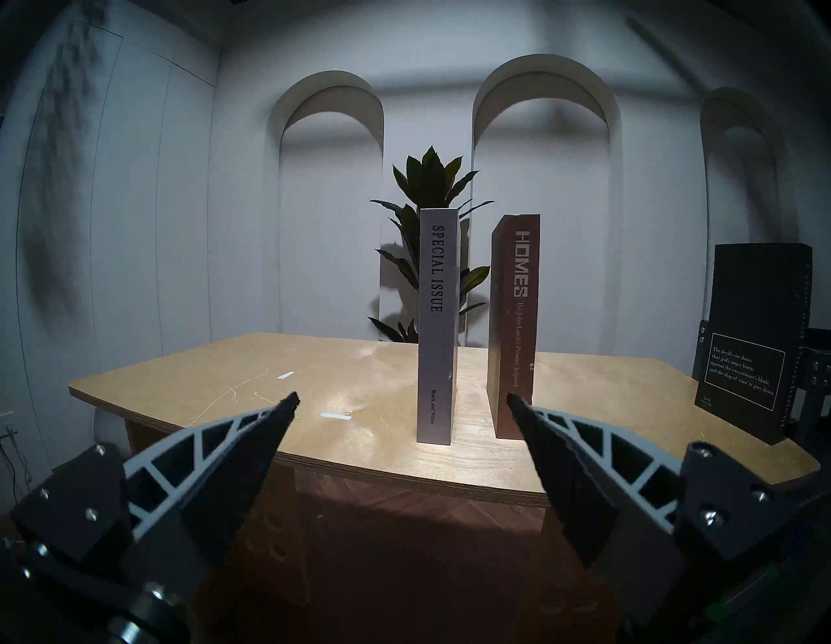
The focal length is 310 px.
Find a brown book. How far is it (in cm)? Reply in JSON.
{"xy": [514, 240], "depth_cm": 35.1}
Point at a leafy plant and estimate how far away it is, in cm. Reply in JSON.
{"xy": [428, 184], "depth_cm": 138.8}
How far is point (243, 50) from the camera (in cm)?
179.0
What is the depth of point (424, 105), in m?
1.64
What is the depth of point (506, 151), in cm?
175.6
